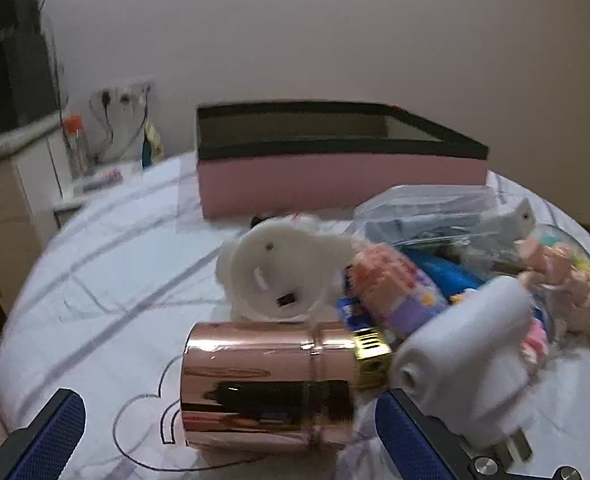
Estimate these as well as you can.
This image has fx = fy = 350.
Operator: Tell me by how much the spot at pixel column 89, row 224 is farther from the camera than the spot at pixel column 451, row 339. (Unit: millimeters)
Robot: 147 mm.
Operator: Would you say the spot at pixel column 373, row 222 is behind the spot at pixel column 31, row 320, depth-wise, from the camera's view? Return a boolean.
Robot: True
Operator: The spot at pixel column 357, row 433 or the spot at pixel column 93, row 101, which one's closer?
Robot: The spot at pixel column 357, row 433.
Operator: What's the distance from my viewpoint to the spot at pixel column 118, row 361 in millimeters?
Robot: 131 mm.
